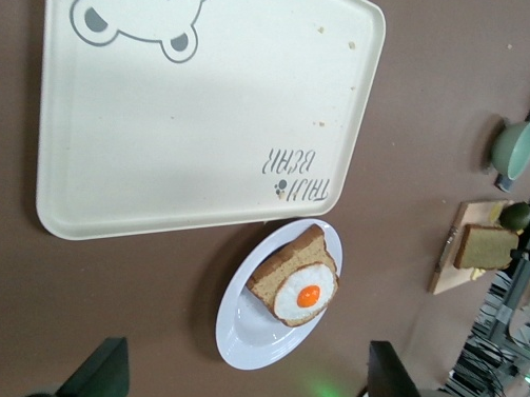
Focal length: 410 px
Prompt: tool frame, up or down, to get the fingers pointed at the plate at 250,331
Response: In gripper coordinates, pointing straight at the plate at 250,331 requires the gripper to move down.

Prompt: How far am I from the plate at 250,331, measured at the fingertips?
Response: Measured at the fingertips, my distance to the plate at 250,331 is 38.1 centimeters.

